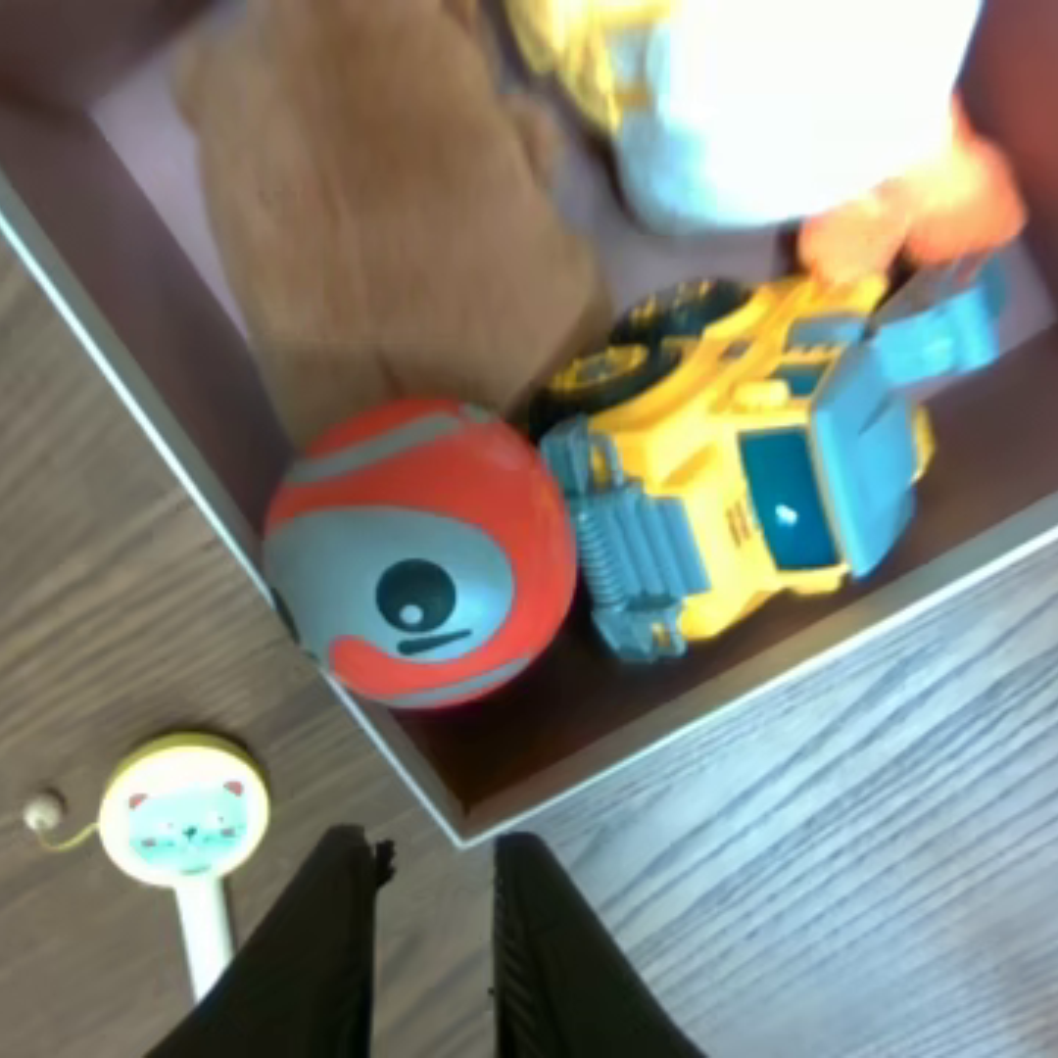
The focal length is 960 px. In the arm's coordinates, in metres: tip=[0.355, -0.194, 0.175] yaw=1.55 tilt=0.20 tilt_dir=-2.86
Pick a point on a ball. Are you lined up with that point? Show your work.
Ball: at (421, 559)
Spot straight below the gripper: (457, 625)
Offset right in the image: about -0.005 m
Offset up in the image: about 0.011 m
Image right, in the arm's axes = (cos(yaw), sin(yaw)) = (cos(1.55), sin(1.55)) = (0.021, 1.000)
Image up, in the arm's axes = (-sin(yaw), cos(yaw)) = (-1.000, 0.021)
Move = offset right * image right + offset up * image up = -0.005 * (0.021, 1.000) + 0.011 * (-1.000, 0.021) = (-0.011, -0.005) m
Target = tip + move = (0.355, -0.194) + (-0.011, -0.005) = (0.344, -0.199) m
Distance to move = sqrt((-0.011)^2 + (-0.005)^2) = 0.012 m
Lined up (within 0.02 m)? 0.012 < 0.02, so yes
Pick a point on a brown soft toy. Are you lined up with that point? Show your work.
Brown soft toy: at (380, 236)
Spot straight below the gripper: (457, 625)
Offset right in the image: about -0.016 m
Offset up in the image: about 0.064 m
Image right, in the arm's axes = (cos(yaw), sin(yaw)) = (cos(1.55), sin(1.55)) = (0.021, 1.000)
Image up, in the arm's axes = (-sin(yaw), cos(yaw)) = (-1.000, 0.021)
Move = offset right * image right + offset up * image up = -0.016 * (0.021, 1.000) + 0.064 * (-1.000, 0.021) = (-0.064, -0.015) m
Target = tip + move = (0.355, -0.194) + (-0.064, -0.015) = (0.291, -0.209) m
Distance to move = sqrt((-0.064)^2 + (-0.015)^2) = 0.066 m
Lined up (within 0.02 m)? 0.066 >= 0.02, so no
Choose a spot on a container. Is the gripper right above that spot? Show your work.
Container: at (57, 268)
Spot straight below the gripper: (457, 625)
Offset right in the image: about -0.077 m
Offset up in the image: about 0.057 m
Image right, in the arm's axes = (cos(yaw), sin(yaw)) = (cos(1.55), sin(1.55)) = (0.021, 1.000)
Image up, in the arm's axes = (-sin(yaw), cos(yaw)) = (-1.000, 0.021)
Move = offset right * image right + offset up * image up = -0.077 * (0.021, 1.000) + 0.057 * (-1.000, 0.021) = (-0.059, -0.076) m
Target = tip + move = (0.355, -0.194) + (-0.059, -0.076) = (0.296, -0.270) m
Distance to move = sqrt((-0.059)^2 + (-0.076)^2) = 0.096 m
Lined up (within 0.02 m)? 0.096 >= 0.02, so no
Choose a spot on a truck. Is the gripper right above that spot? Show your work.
Truck: at (745, 486)
Spot straight below the gripper: (457, 625)
Offset right in the image: about 0.054 m
Offset up in the image: about 0.018 m
Image right, in the arm's axes = (cos(yaw), sin(yaw)) = (cos(1.55), sin(1.55)) = (0.021, 1.000)
Image up, in the arm's axes = (-sin(yaw), cos(yaw)) = (-1.000, 0.021)
Move = offset right * image right + offset up * image up = 0.054 * (0.021, 1.000) + 0.018 * (-1.000, 0.021) = (-0.017, 0.054) m
Target = tip + move = (0.355, -0.194) + (-0.017, 0.054) = (0.338, -0.140) m
Distance to move = sqrt((-0.017)^2 + 0.054^2) = 0.057 m
Lined up (within 0.02 m)? 0.057 >= 0.02, so no
